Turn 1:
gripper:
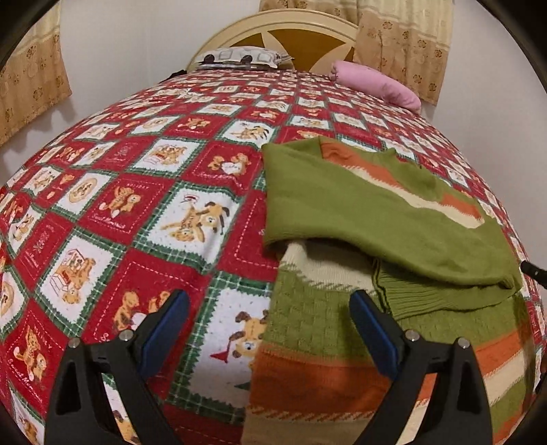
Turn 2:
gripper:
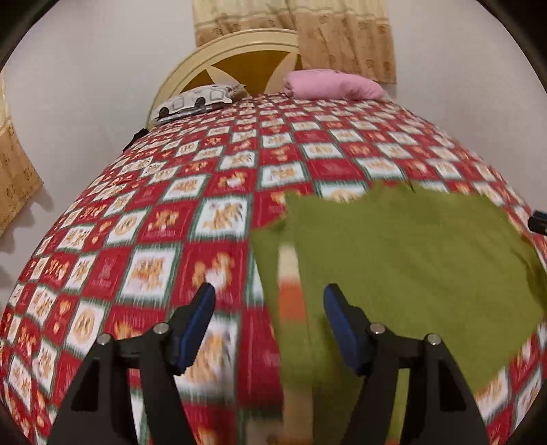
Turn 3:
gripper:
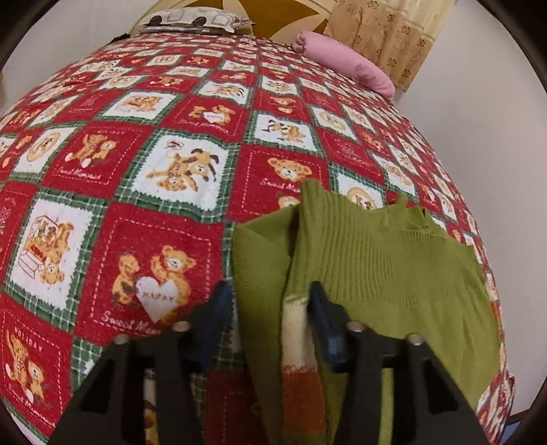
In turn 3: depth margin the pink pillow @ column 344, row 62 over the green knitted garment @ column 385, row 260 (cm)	52.0
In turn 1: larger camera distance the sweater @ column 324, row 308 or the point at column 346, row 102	point at column 346, row 102
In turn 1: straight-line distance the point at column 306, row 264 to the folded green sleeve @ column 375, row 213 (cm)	9.3
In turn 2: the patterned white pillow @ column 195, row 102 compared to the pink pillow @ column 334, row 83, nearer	pink pillow
